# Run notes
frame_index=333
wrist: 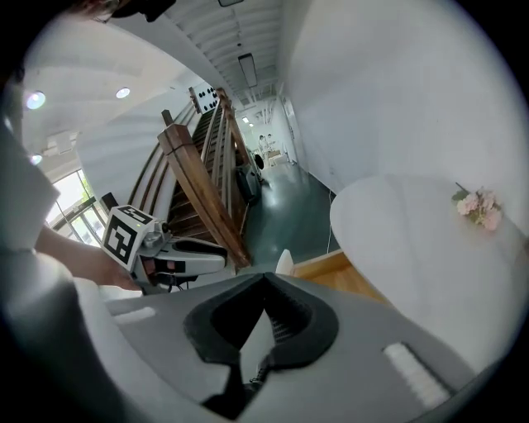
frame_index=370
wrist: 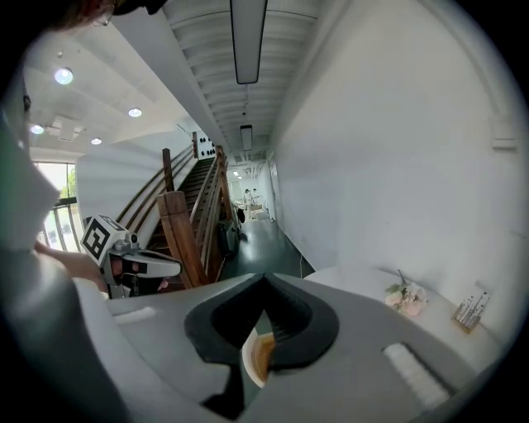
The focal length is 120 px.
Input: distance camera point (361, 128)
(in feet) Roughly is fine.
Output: About 2 ft.
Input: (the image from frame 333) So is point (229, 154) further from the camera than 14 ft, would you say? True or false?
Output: False.
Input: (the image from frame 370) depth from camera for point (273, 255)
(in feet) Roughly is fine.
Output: About 8 ft.
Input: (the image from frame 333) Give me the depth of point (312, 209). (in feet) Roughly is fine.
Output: About 5 ft.
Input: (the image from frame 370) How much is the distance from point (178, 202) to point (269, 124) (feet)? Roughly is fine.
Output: About 9 ft.
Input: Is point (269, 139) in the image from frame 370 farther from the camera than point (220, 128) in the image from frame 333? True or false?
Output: True.
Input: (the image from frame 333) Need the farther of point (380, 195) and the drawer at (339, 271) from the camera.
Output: The drawer at (339, 271).
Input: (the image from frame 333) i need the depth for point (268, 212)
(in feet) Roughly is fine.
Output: About 7 ft.
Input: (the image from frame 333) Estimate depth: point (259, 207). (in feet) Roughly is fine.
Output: About 7 ft.
